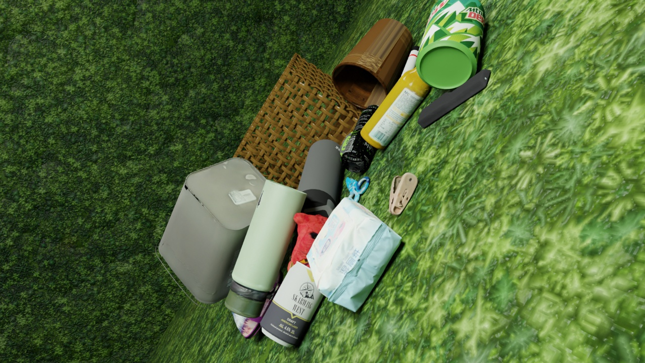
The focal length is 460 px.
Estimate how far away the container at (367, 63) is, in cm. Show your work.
Edges: (407, 28), (345, 99)
True span across the line of sight ≈ 20.7 cm
Span in the image = sqrt((407 - 345)^2 + (99 - 28)^2) = 94 px
Distance from the camera = focal length * true span / span in the image = 460 * 20.7 / 94 = 101.3 cm
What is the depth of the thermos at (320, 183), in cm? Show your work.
Edges: (329, 139), (315, 214)
True span across the line of sight ≈ 15.5 cm
Span in the image = sqrt((329 - 315)^2 + (214 - 139)^2) = 76 px
Distance from the camera = focal length * true span / span in the image = 460 * 15.5 / 76 = 93.8 cm
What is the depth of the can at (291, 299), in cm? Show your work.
Edges: (308, 267), (269, 338)
True span across the line of sight ≈ 12.2 cm
Span in the image = sqrt((308 - 269)^2 + (338 - 267)^2) = 81 px
Distance from the camera = focal length * true span / span in the image = 460 * 12.2 / 81 = 69.3 cm
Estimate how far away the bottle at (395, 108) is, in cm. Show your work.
Edges: (419, 76), (369, 143)
True span across the line of sight ≈ 14.4 cm
Span in the image = sqrt((419 - 369)^2 + (143 - 76)^2) = 84 px
Distance from the camera = focal length * true span / span in the image = 460 * 14.4 / 84 = 78.9 cm
